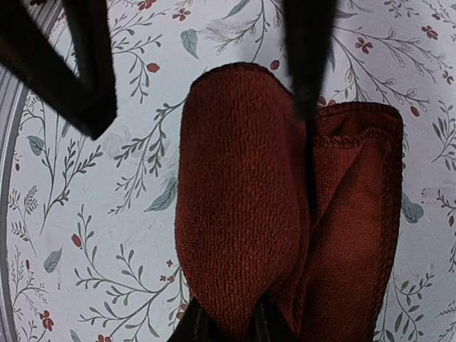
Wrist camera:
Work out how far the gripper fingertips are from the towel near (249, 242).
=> The gap is 39 mm.
